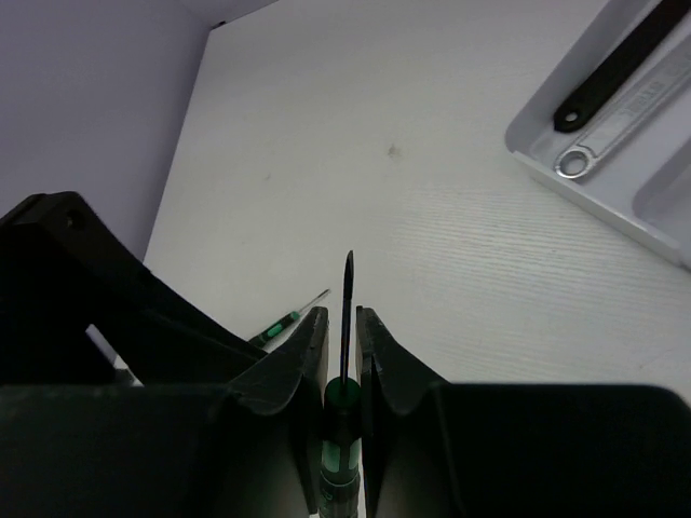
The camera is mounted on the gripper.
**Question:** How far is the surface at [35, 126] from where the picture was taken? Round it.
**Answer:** 25 inches.

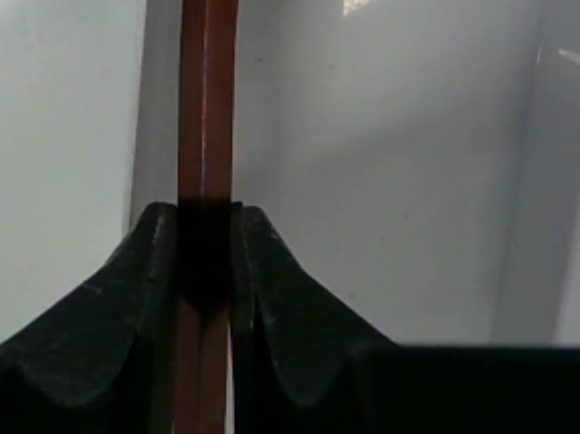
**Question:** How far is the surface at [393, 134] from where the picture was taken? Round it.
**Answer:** 7 inches.

